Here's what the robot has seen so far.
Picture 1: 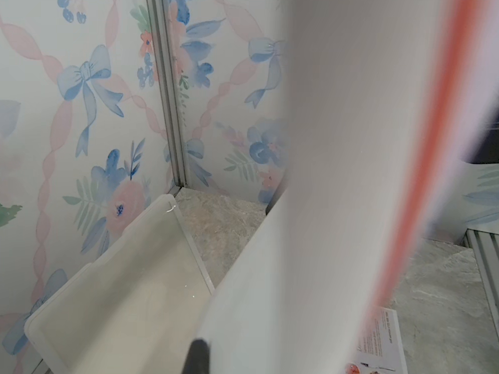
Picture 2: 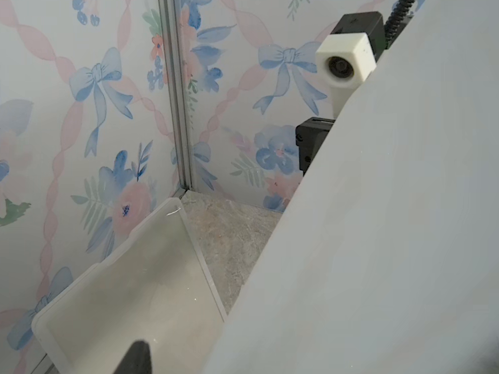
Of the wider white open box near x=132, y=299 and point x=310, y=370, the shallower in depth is point x=310, y=370.
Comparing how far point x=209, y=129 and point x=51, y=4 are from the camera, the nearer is point x=51, y=4.
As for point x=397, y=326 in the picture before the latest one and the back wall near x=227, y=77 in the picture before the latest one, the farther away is the back wall near x=227, y=77 in the picture before the latest one.
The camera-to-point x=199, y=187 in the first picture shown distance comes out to 101.9 cm.
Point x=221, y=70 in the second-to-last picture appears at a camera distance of 79.4 cm.
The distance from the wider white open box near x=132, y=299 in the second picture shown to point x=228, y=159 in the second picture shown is 56.7 cm.
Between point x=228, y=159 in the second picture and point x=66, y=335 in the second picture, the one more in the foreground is point x=66, y=335 in the second picture.
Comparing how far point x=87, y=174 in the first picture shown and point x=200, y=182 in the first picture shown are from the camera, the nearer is point x=87, y=174 in the first picture shown.
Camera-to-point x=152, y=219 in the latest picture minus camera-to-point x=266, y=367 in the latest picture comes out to 33.5 cm.
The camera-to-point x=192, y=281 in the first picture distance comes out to 50.3 cm.
